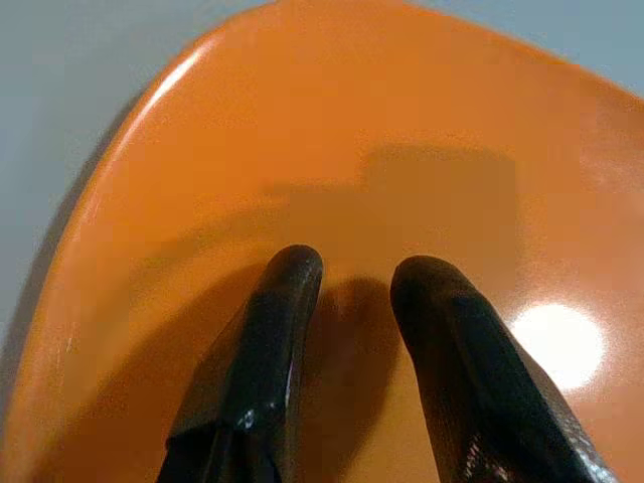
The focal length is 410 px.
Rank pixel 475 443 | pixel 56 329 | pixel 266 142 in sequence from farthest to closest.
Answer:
pixel 266 142, pixel 56 329, pixel 475 443

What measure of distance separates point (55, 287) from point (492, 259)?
11.2 centimetres

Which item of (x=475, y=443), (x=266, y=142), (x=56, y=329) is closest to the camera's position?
(x=475, y=443)

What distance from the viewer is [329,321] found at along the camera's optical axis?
4.04 inches

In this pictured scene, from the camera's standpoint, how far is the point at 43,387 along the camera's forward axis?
0.078 meters

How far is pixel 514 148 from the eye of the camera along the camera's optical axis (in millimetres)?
136

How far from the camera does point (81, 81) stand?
4.27 inches

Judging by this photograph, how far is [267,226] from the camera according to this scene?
108 mm

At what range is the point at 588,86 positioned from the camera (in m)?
0.154

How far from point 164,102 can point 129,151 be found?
0.68 inches

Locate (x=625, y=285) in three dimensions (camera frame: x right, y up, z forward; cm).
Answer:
(9.4, -1.4, 12.6)

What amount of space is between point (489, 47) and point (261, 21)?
0.278ft

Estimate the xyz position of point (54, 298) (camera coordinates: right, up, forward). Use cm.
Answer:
(-5.5, -1.2, 8.3)

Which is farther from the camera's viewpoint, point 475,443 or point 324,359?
point 324,359

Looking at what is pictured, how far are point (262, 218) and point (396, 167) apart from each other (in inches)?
1.77

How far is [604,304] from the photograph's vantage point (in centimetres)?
12.3

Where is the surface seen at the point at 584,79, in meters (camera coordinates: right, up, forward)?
(0.100, 0.062, 0.155)

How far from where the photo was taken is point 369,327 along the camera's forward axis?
104mm

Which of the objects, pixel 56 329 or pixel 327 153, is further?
pixel 327 153

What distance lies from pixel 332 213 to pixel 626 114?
12.3 cm

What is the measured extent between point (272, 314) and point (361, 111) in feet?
0.261

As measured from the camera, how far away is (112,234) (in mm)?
92

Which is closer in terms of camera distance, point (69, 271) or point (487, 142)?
point (69, 271)
